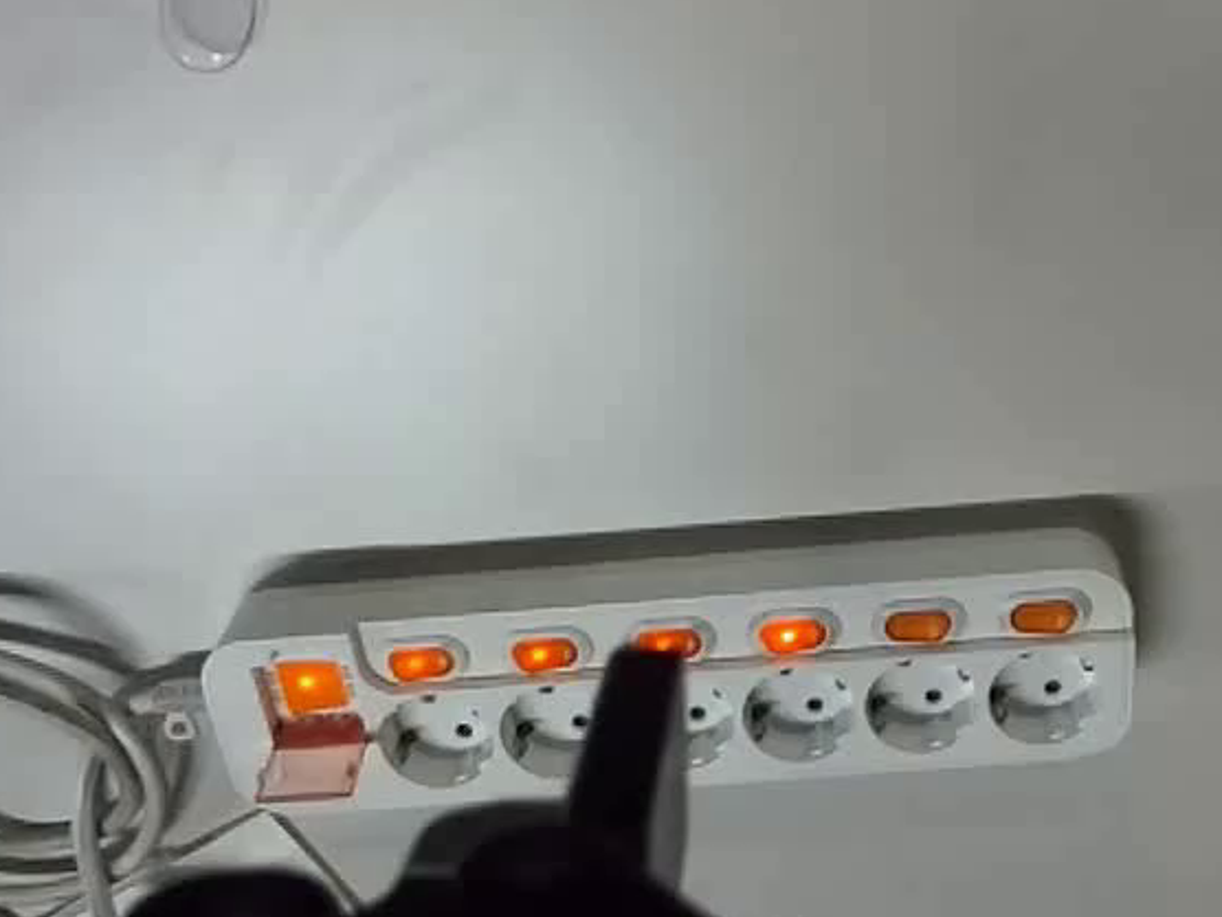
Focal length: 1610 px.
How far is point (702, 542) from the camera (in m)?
0.564
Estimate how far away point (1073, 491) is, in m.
0.557
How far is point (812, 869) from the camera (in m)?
0.641
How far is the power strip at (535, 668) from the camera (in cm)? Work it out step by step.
True span ≈ 32.0 cm
Edges: (198, 697), (1144, 618)
Span in the image = sqrt((1144 - 198)^2 + (697 - 618)^2) = 949 px
Distance = focal length * true span / span in the image = 1610 * 32.0 / 949 = 54.3 cm
